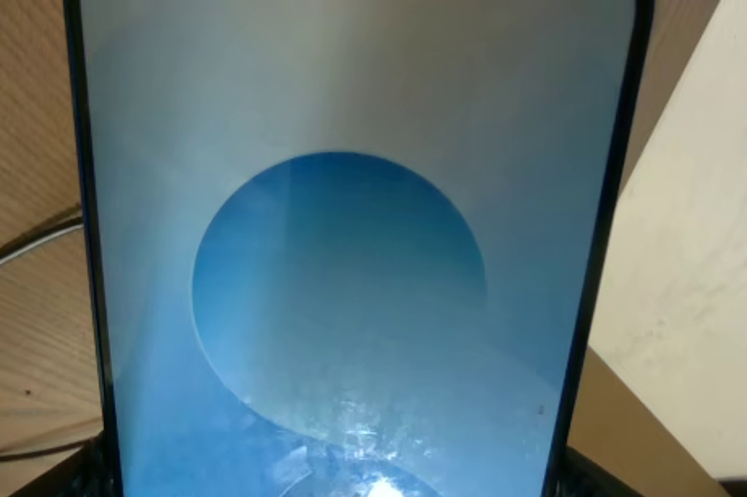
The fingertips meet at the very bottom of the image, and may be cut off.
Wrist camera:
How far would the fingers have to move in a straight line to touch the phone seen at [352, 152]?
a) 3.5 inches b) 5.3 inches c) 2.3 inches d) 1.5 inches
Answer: c)
